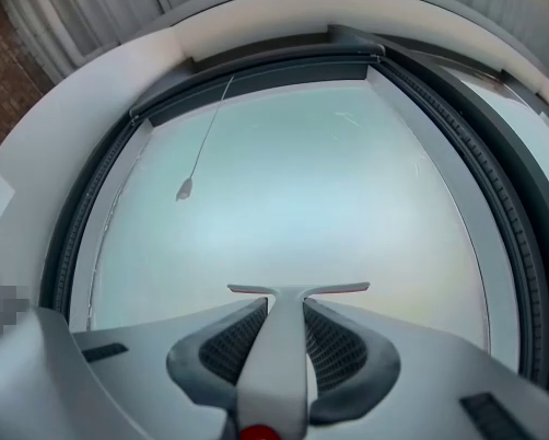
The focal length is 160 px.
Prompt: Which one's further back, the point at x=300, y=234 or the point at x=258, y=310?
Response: The point at x=300, y=234.

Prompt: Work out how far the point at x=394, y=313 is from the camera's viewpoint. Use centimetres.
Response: 14.9 cm.

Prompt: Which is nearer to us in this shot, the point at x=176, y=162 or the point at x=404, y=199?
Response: The point at x=404, y=199.

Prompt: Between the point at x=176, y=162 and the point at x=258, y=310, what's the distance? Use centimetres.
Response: 40.8 cm.

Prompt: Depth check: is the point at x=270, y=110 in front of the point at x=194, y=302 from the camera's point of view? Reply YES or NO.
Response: NO.

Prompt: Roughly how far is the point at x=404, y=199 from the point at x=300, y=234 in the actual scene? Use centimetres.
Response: 16.4 cm.

